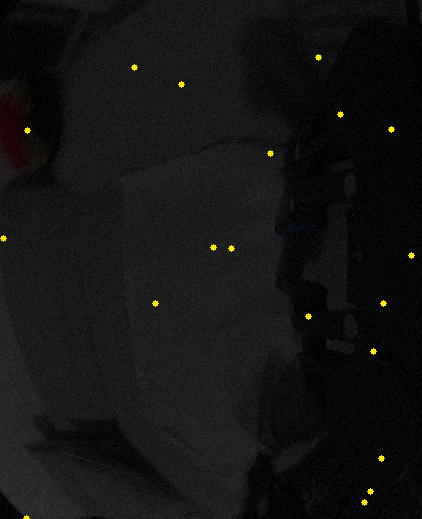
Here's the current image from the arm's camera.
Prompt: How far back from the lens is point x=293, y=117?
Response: Approximately 15.1 cm.

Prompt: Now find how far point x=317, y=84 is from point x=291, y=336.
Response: Approximately 18.8 cm.

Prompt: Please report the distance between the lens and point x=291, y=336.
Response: Approximately 17.3 cm.

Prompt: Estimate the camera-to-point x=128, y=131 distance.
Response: Approximately 25.5 cm.

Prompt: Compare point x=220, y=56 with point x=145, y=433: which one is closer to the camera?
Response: Point x=220, y=56.

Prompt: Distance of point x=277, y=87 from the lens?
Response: Approximately 14.4 cm.

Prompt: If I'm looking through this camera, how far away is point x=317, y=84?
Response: Approximately 13.1 cm.

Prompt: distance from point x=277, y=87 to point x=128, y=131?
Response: Approximately 19.5 cm.

